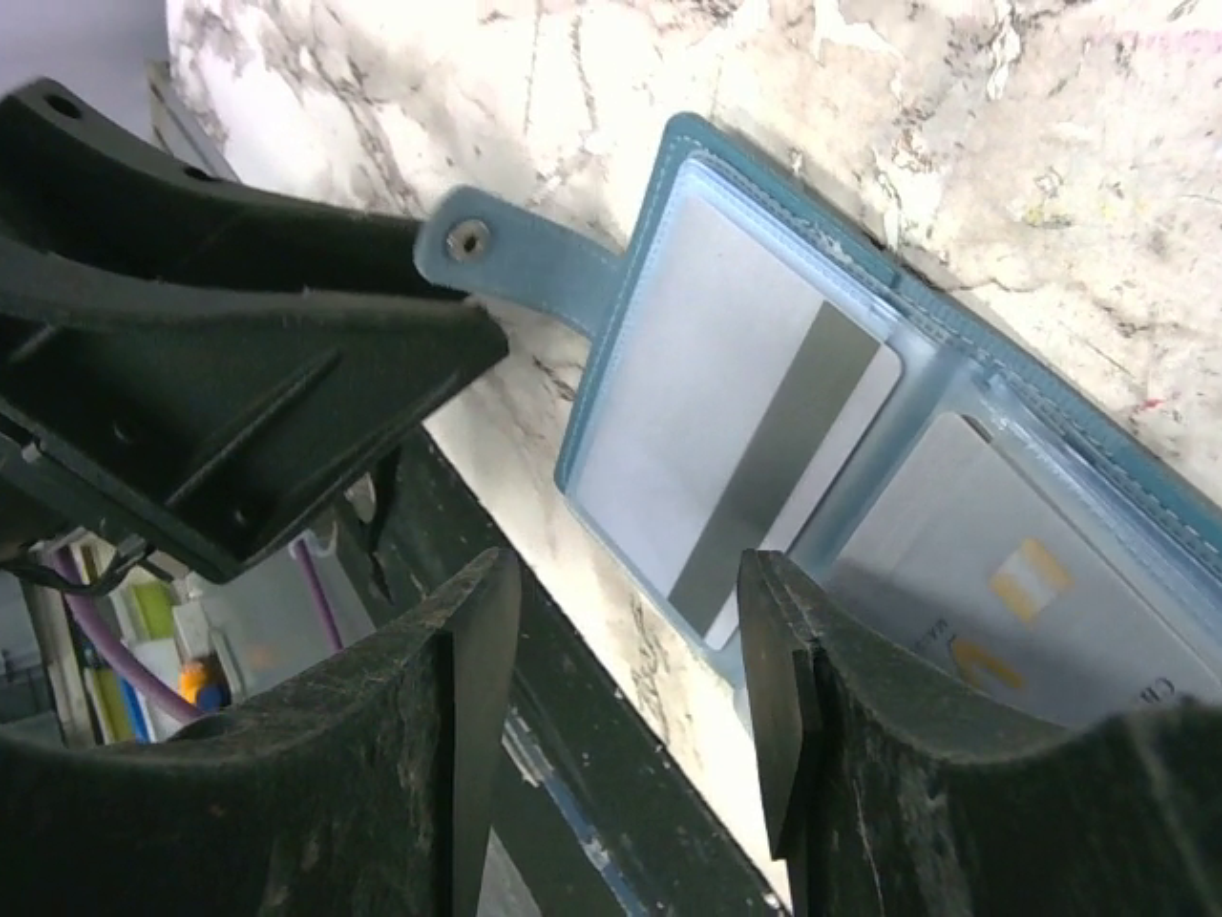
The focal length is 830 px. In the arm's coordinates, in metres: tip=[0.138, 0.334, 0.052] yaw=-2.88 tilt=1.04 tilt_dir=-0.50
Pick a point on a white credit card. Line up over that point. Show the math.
White credit card: pixel (749, 383)
Spot straight below the gripper: (748, 532)
Gap right in the image ≈ 0.001 m
Gap up in the image ≈ 0.031 m
Image right, in the arm's axes = (cos(yaw), sin(yaw)) = (cos(-2.88), sin(-2.88)) = (-0.966, -0.259)
Image up, in the arm's axes = (-sin(yaw), cos(yaw)) = (0.259, -0.966)
Move = gap right × image right + gap up × image up = 0.001 × (-0.966, -0.259) + 0.031 × (0.259, -0.966) = (0.007, -0.030) m
Target = tip + move = (0.138, 0.334) + (0.007, -0.030) = (0.145, 0.304) m
Length of the move = √(0.007² + (-0.030)²) = 0.031 m
Lined up to begin with (within 0.02 m)? 0.031 ≥ 0.02, so no
